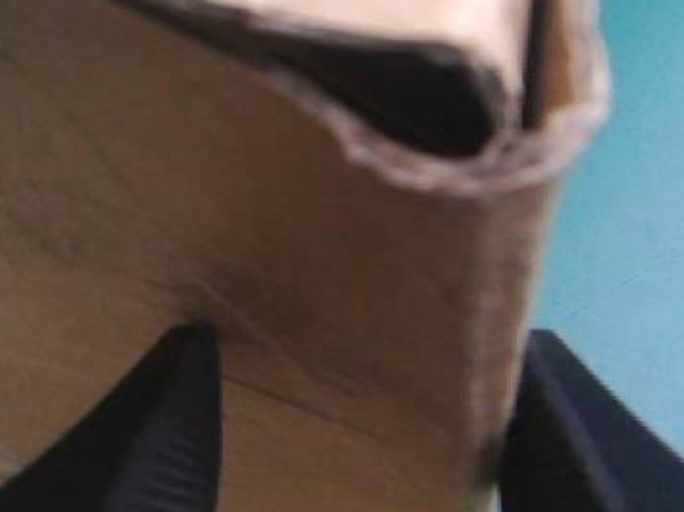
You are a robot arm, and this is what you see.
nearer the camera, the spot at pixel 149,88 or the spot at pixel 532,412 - The spot at pixel 149,88
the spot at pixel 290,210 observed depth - 3 inches
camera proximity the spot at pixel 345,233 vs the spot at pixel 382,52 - The spot at pixel 382,52
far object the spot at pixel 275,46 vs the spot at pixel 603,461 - The spot at pixel 603,461
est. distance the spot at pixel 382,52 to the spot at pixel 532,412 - 2 inches
